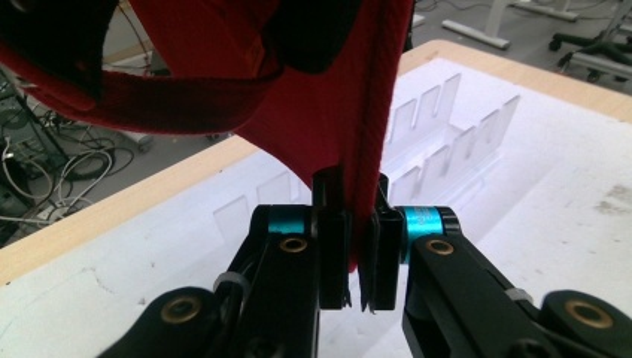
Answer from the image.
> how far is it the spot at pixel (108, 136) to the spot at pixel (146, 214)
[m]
About 1.58 m.
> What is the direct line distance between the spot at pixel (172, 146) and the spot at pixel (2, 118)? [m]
About 0.60 m.
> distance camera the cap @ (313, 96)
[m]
About 0.10 m.
